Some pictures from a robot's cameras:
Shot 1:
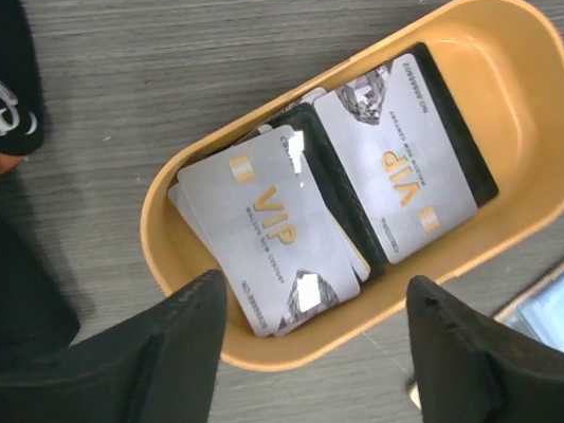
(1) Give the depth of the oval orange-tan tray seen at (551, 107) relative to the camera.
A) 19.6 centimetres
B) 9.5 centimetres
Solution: A
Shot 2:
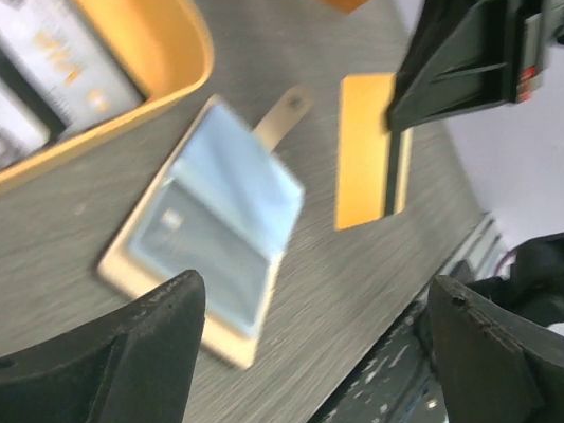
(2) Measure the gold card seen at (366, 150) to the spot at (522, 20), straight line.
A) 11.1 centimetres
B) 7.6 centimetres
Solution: A
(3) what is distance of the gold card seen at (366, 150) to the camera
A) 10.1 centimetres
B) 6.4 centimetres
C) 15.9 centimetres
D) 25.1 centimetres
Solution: D
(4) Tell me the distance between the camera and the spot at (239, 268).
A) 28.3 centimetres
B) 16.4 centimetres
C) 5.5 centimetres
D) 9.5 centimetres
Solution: A
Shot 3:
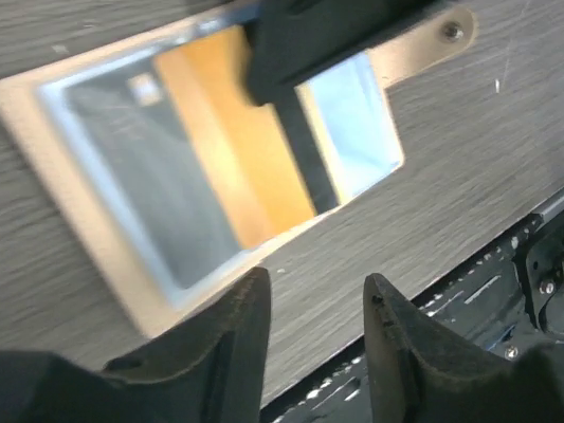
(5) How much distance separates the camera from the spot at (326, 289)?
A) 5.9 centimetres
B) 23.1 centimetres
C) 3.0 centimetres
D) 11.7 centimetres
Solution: B
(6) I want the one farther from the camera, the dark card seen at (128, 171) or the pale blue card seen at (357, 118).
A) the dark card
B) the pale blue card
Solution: B
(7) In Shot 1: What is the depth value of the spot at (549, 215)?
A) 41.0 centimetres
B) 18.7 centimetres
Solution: B
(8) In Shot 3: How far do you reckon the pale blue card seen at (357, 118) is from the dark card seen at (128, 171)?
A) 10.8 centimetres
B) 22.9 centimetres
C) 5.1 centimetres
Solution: A
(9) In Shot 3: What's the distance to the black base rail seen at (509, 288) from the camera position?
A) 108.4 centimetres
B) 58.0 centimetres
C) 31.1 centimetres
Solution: C
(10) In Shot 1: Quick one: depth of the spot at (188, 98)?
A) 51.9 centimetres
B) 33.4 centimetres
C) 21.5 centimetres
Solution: C
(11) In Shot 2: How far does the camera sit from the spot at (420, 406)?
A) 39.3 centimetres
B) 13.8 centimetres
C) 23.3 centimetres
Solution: A
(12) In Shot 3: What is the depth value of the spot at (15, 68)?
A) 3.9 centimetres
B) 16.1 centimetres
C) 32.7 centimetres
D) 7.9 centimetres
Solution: B
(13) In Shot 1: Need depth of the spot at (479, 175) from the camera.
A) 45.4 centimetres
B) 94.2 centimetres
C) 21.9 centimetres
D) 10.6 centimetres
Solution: C
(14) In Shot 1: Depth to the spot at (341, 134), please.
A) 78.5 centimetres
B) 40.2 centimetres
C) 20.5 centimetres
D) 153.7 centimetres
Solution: C
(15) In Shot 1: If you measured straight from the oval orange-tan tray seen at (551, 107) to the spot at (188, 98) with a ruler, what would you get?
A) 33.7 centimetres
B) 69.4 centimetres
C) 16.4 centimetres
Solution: C
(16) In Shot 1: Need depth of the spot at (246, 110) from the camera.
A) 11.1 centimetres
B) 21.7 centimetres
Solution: B
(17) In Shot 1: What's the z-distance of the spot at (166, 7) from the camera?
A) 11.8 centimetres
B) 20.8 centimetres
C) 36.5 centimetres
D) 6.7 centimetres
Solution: B
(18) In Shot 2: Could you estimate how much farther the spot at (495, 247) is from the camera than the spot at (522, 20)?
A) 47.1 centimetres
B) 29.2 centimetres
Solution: A
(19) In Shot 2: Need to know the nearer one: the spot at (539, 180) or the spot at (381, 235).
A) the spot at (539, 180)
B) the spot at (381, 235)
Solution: B
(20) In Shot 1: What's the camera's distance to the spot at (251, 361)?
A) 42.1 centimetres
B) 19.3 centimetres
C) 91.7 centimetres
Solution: B
